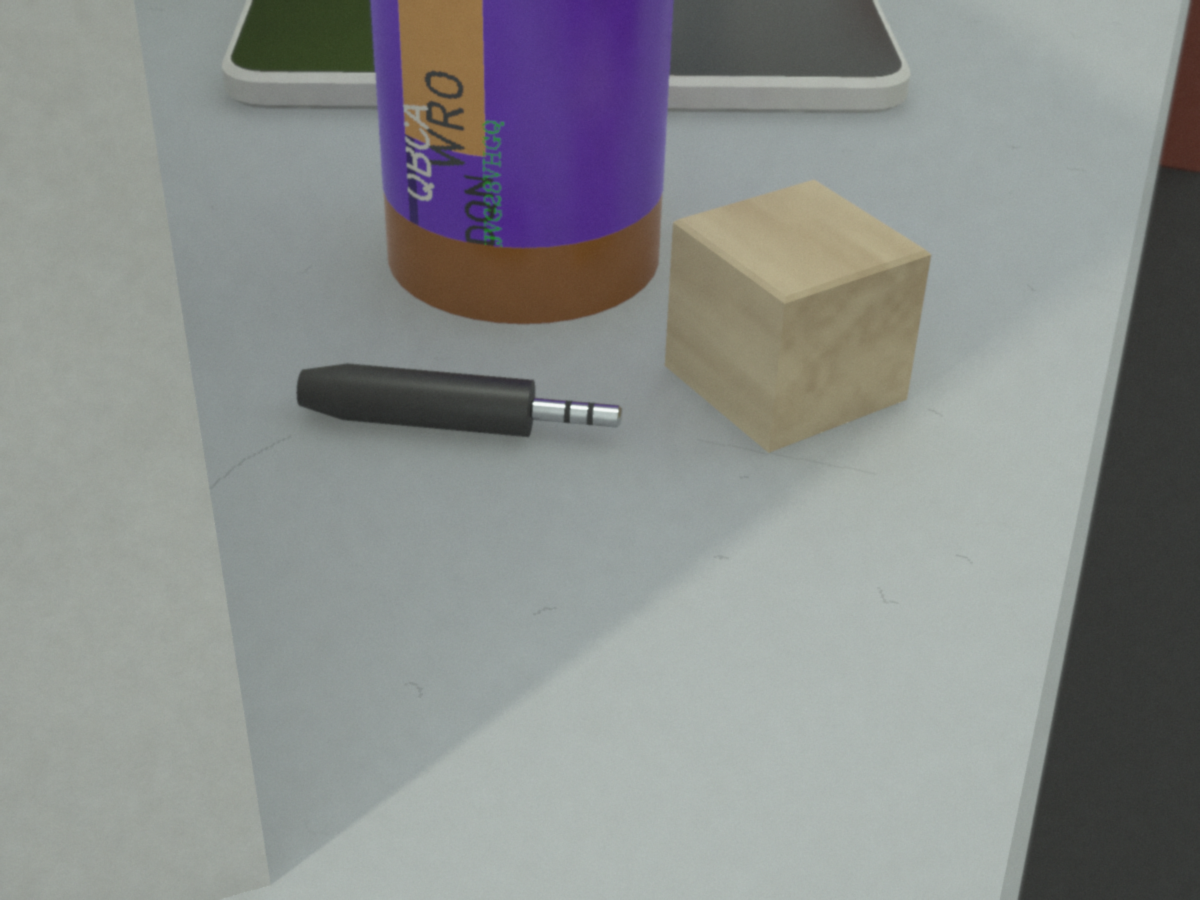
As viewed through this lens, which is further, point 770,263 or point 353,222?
point 353,222

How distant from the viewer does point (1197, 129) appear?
5.722 ft

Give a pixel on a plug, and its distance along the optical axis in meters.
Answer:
(440, 400), 0.241 meters

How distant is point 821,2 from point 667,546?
0.641ft

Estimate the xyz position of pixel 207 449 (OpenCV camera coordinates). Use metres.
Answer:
(-0.060, 0.000, 0.241)

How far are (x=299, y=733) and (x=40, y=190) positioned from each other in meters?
0.091

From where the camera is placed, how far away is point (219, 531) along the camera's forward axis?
0.741 feet

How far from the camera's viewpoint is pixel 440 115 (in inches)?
9.94

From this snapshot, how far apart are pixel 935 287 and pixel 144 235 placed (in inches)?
7.32

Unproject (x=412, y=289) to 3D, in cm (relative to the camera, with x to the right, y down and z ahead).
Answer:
(-3.3, -2.8, 27.8)

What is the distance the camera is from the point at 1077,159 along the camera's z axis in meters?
0.329

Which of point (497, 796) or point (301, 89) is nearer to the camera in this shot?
point (497, 796)

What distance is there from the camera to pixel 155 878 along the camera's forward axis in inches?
6.67

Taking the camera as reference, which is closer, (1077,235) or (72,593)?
(72,593)

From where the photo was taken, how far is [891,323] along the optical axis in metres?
0.243

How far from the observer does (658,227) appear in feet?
0.927

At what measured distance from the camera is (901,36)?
38.0 cm

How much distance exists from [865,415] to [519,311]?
0.062 metres
